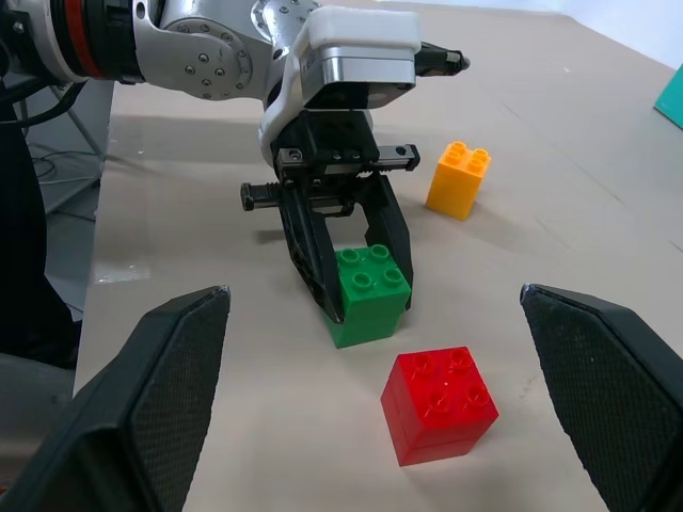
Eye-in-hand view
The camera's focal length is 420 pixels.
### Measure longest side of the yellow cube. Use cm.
4.6 centimeters

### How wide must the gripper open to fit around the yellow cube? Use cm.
3.0 centimeters

